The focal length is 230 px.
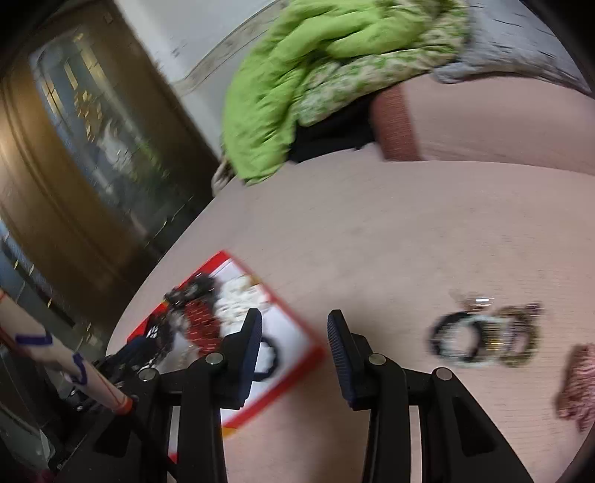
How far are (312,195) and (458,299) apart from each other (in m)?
0.336

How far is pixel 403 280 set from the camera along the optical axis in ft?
0.768

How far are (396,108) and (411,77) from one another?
90mm

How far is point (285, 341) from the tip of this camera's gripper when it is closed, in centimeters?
12.8

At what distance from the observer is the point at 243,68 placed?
546 millimetres

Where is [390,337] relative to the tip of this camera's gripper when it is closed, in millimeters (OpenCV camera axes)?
(93, 43, 69)

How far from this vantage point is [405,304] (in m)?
0.214

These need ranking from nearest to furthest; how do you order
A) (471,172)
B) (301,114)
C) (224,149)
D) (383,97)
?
(471,172) → (383,97) → (301,114) → (224,149)

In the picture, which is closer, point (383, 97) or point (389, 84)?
point (389, 84)

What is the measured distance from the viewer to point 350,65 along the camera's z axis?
38.0 cm

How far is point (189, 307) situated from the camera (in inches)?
9.62

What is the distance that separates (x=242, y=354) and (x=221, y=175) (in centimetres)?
81.7

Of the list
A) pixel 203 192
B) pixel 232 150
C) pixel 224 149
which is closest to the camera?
pixel 232 150

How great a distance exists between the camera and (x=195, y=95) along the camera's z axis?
34.47 inches

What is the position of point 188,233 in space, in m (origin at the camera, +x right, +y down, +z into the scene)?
(-0.318, -0.066, 0.635)

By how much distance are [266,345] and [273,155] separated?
499 mm

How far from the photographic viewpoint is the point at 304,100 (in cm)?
50.2

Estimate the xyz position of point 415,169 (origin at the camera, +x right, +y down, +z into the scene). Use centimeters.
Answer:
(23.8, -16.8, 37.6)

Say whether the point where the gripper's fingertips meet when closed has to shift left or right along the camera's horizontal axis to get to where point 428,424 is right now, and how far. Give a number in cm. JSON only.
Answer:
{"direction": "right", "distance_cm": 4.6}

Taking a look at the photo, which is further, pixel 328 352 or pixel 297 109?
pixel 297 109

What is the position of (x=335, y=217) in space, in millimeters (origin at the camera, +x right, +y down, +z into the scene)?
(69, -62, 367)

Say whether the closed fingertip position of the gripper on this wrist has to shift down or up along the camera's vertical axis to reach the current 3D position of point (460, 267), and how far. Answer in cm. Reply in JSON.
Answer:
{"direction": "up", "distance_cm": 2.4}

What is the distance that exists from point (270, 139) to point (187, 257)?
37.8 cm

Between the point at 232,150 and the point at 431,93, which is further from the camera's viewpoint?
the point at 232,150

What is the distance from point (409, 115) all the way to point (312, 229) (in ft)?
1.079

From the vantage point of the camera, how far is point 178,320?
0.291 m

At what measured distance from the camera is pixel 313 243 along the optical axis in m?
0.346
